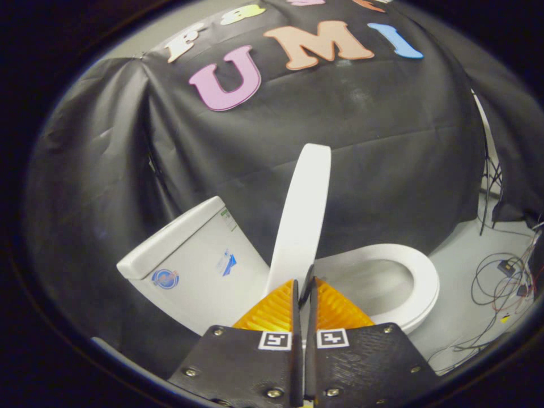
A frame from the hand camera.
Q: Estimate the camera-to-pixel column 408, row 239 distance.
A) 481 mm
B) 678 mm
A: B
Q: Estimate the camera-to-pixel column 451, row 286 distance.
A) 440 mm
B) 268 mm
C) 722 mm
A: A
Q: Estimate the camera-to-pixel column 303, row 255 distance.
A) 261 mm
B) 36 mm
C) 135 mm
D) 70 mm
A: C
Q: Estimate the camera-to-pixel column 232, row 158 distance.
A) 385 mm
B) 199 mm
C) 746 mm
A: C
